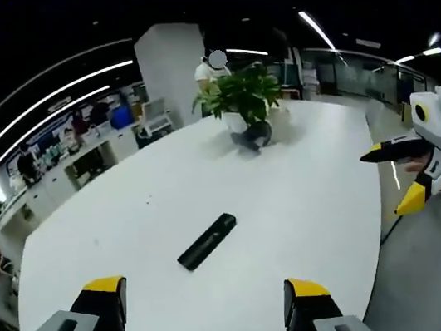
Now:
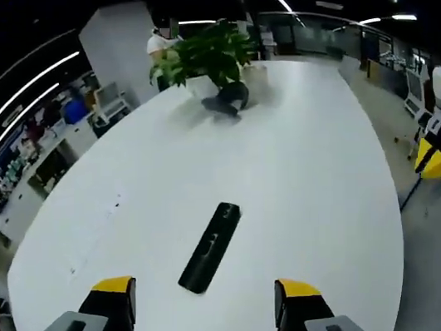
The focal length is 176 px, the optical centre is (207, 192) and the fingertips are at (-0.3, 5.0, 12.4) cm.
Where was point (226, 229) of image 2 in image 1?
[221, 231]
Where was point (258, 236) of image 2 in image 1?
[244, 241]
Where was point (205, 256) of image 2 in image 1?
[202, 246]
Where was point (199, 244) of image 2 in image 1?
[200, 237]
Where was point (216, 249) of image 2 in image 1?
[211, 242]
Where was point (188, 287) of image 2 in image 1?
[184, 264]
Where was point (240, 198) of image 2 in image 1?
[241, 211]
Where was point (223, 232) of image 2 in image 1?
[220, 232]
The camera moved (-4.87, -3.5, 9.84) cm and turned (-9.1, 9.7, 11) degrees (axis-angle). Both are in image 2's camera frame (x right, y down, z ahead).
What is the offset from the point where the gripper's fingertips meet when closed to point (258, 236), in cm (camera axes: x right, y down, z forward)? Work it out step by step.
Same point in image 1: (244, 241)
Lens distortion: small
Corrected for the turn = (244, 241) rotated by (9.1, -9.7, -11) degrees = (219, 207)
Parallax in x = 219 − 258 = -39 px
Pixels from centre = 219 − 207 = 12 px
Depth = (focal length × move right − pixels from centre × move ahead) ÷ parallax = (176 × (-4.87) − 12 × 9.84) ÷ (-39) = (-857.12 − 118.08) ÷ (-39) = -975.2 ÷ (-39) = 25.0 cm
Right of the camera ≈ 7.7 cm
Down from the camera ≈ 6.7 cm
Offset = (right, down, depth) − fingertips = (7.7, 6.7, 25.0) − (-0.3, 5.0, 12.4) = (8.0, 1.7, 12.6) cm
Between the fingers? no
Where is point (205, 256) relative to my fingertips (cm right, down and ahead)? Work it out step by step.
Same point in image 1: (202, 246)
Lens distortion: small
Corrected for the turn = (202, 246) rotated by (9.1, -9.7, -11) degrees = (180, 220)
Parallax in y = 220 − 256 = -36 px
Pixels from centre = 220 − 192 = 28 px
Depth = (focal length × move down − pixels from centre × move ahead) ÷ parallax = (176 × (-3.5) − 28 × 9.84) ÷ (-36) = (-616 − 275.52) ÷ (-36) = -891.52 ÷ (-36) = 24.8 cm
Right of the camera ≈ -0.3 cm
Down from the camera ≈ 9.5 cm
Offset = (right, down, depth) − fingertips = (-0.3, 9.5, 24.8) − (-0.3, 5.0, 12.4) = (0.0, 4.5, 12.4) cm
Between the fingers? no
